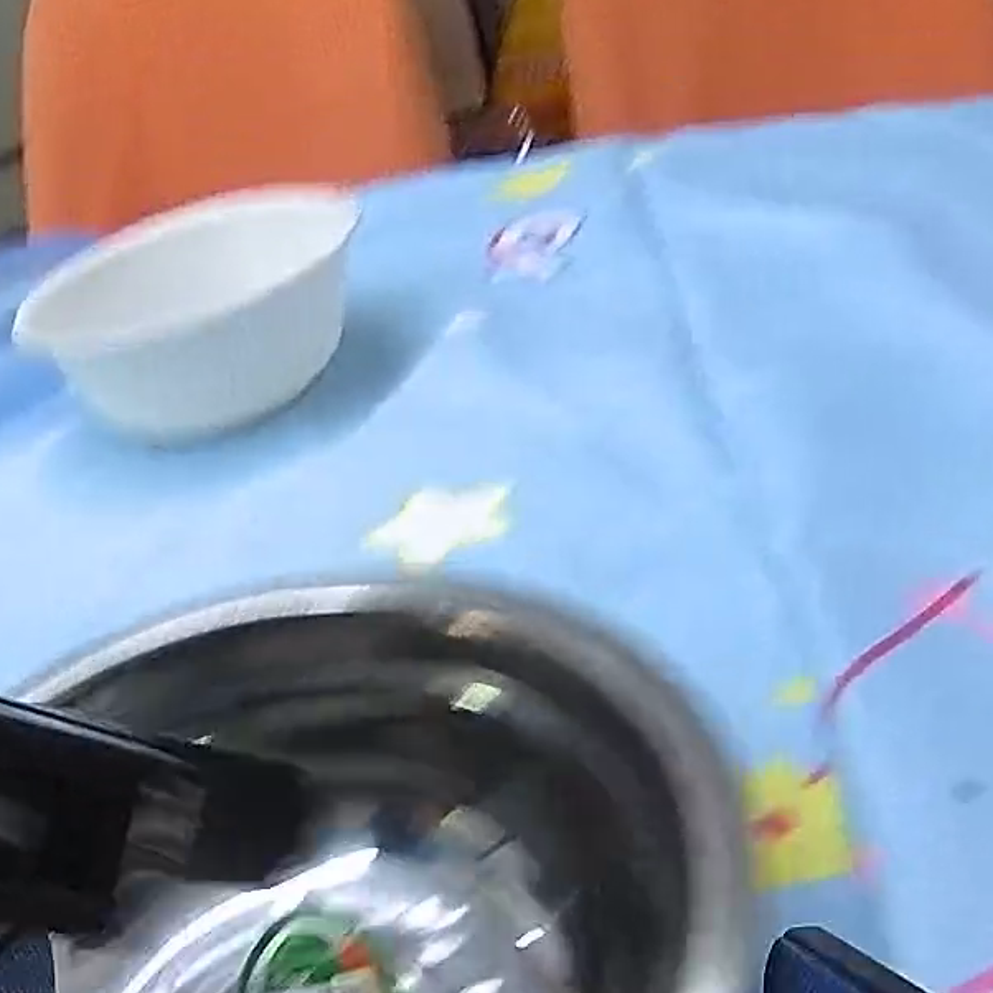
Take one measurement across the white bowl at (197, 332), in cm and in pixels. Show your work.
True size: about 9.0 cm
Edges: (61, 370), (342, 269)
Size in pixels = sqrt((342 - 61)^2 + (370 - 269)^2) = 299 px
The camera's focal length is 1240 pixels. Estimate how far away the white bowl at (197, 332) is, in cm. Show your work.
Distance from the camera = focal length * true size / size in pixels = 1240 * 9.0 / 299 = 37.3 cm
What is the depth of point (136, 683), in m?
0.19
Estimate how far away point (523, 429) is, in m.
0.34
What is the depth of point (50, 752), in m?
0.11
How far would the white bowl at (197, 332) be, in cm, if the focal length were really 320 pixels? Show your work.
Distance from the camera = focal length * true size / size in pixels = 320 * 9.0 / 299 = 9.6 cm
